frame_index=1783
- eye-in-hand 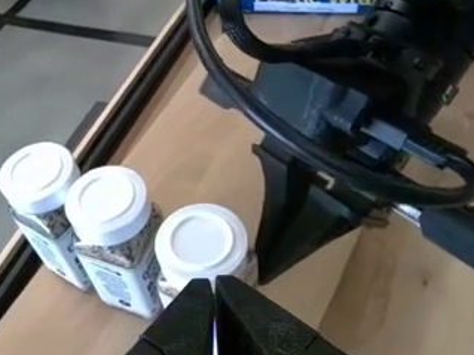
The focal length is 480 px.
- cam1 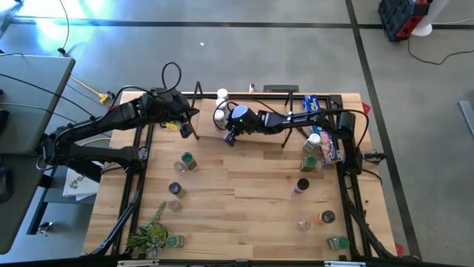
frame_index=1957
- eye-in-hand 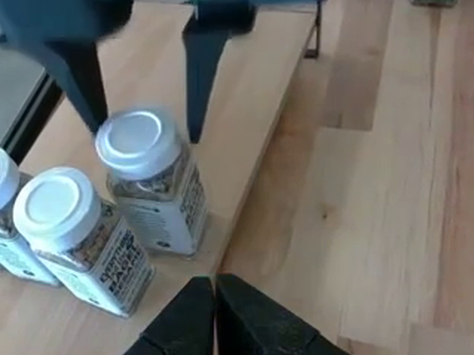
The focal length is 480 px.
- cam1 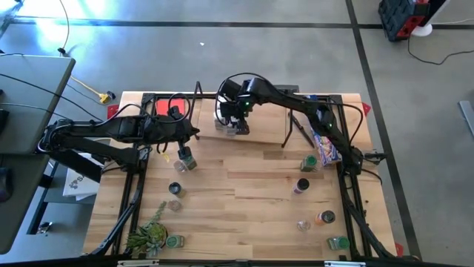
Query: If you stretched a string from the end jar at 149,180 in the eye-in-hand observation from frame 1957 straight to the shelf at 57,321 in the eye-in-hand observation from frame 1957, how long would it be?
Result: Approximately 0.132 m.
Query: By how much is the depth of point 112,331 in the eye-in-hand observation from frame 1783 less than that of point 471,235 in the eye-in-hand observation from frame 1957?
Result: 0.057 m.
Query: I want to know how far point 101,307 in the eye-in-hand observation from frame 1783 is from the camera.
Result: Approximately 0.318 m.
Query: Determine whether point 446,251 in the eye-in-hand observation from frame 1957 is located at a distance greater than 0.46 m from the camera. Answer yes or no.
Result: No.
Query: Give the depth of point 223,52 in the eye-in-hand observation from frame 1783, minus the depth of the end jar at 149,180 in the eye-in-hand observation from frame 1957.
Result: 0.275 m.
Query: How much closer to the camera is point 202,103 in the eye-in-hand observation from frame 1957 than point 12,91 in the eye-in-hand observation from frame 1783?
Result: 1.558 m.
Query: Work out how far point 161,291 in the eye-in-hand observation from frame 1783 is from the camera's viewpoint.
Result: Approximately 0.249 m.
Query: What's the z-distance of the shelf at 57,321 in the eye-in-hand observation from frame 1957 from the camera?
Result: Approximately 0.308 m.
